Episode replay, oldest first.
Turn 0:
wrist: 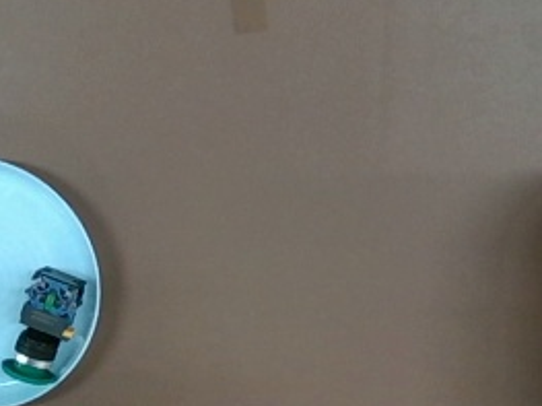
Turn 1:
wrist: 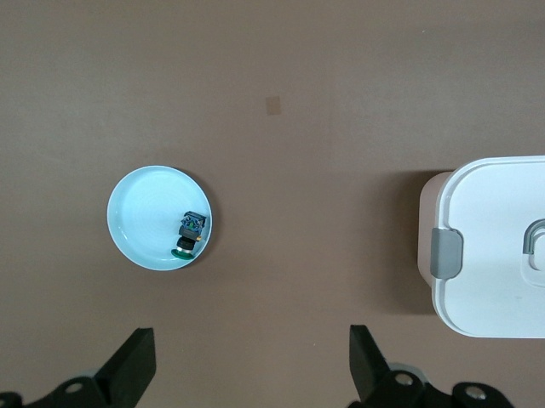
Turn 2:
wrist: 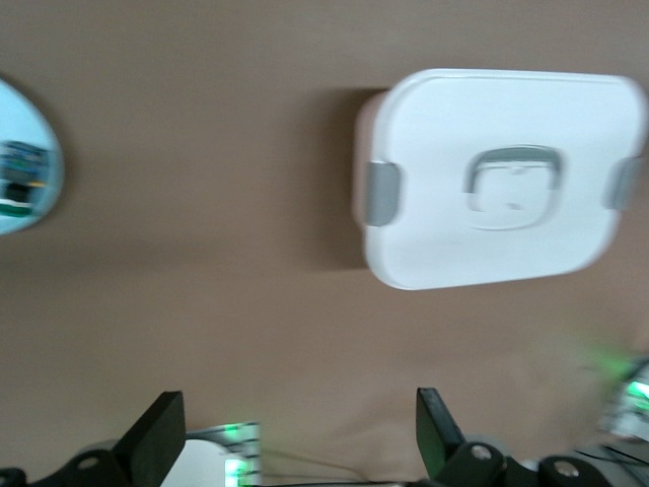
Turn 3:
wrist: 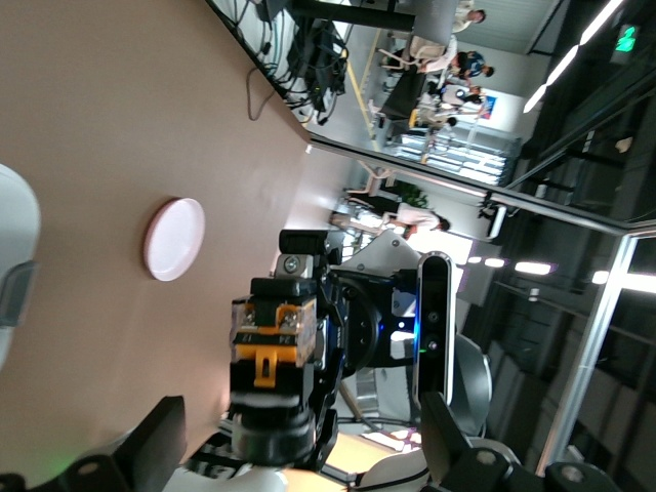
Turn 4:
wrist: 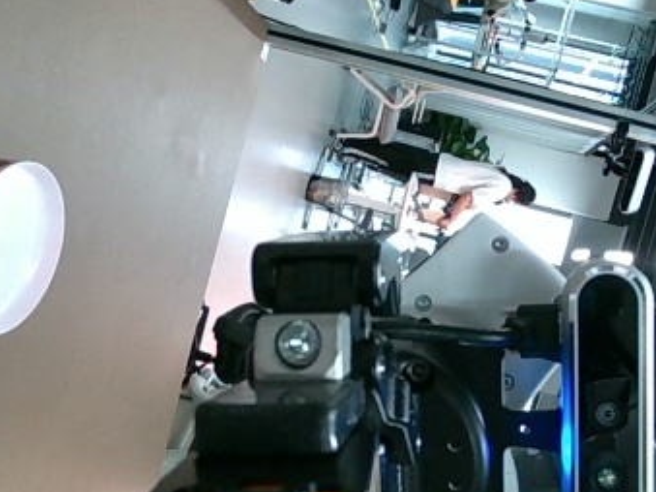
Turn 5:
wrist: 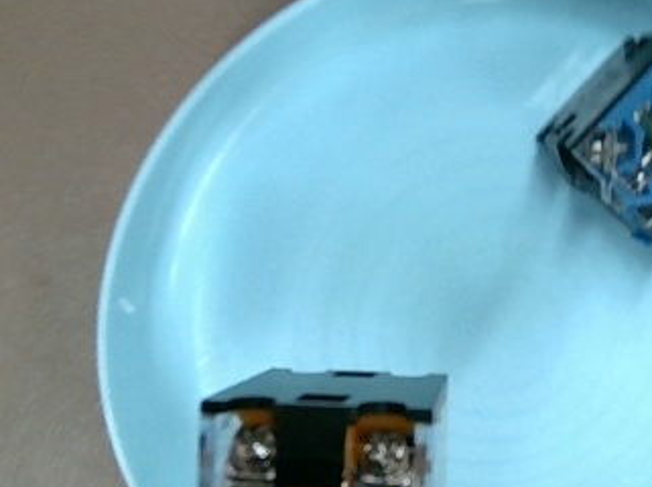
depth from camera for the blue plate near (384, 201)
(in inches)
7.3
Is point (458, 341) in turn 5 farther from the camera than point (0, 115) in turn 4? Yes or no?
no
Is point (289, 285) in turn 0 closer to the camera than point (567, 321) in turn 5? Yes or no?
no
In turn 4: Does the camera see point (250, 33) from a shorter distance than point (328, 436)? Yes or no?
no
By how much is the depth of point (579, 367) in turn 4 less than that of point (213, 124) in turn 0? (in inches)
12.7
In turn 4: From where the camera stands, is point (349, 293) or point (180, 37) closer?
point (349, 293)
